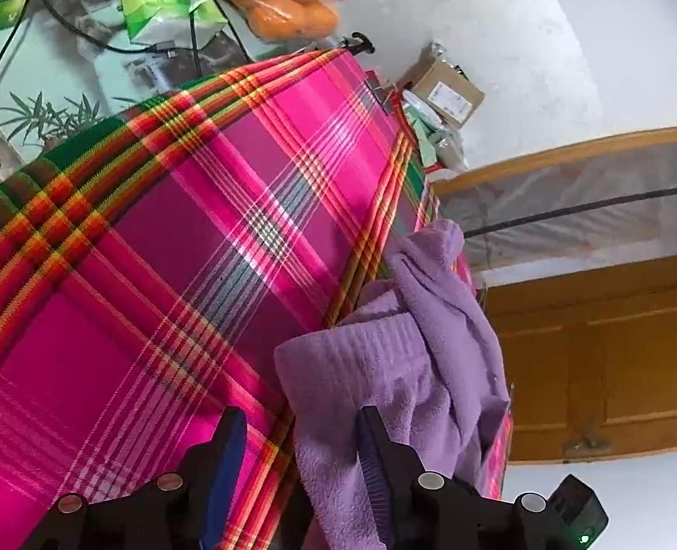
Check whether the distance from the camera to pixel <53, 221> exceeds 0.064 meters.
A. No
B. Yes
B
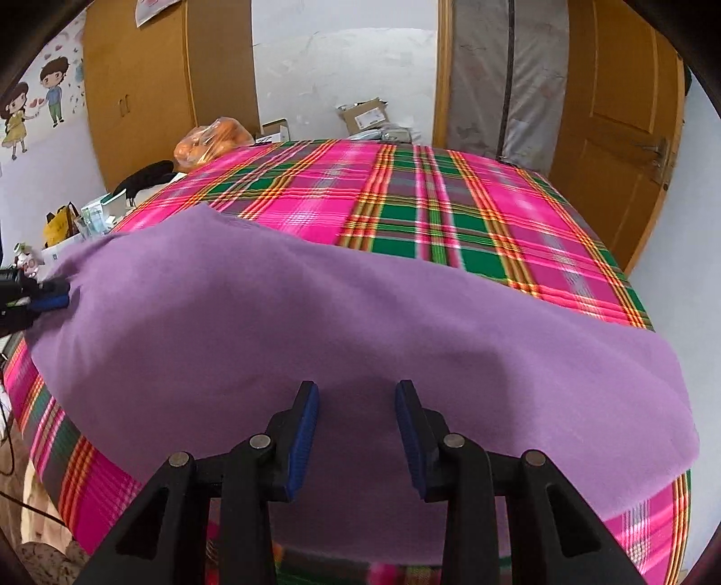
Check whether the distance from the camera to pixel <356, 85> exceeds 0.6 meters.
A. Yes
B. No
A
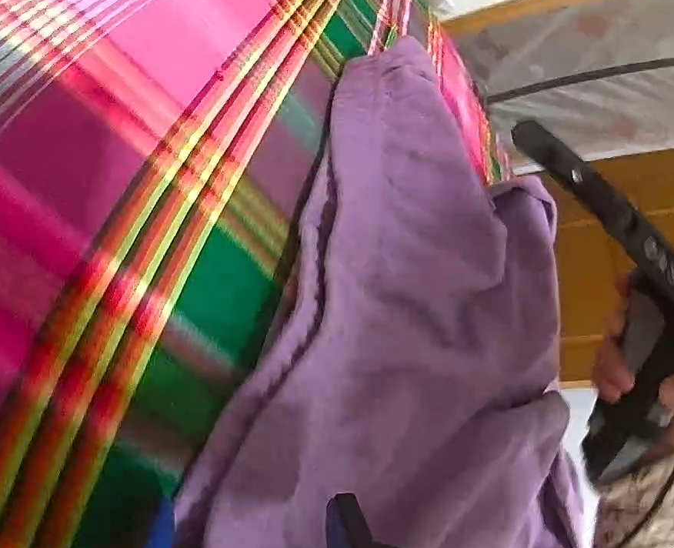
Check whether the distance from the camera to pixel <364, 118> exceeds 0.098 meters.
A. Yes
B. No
A
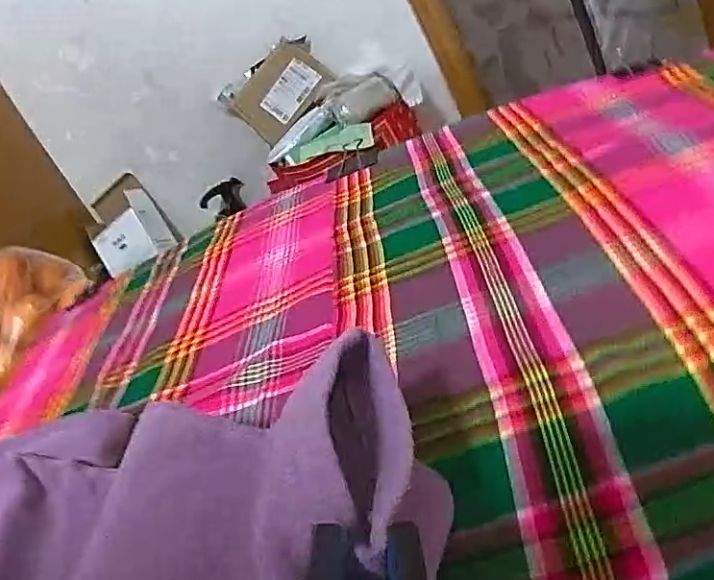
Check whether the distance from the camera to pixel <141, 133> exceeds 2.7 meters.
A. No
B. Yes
A
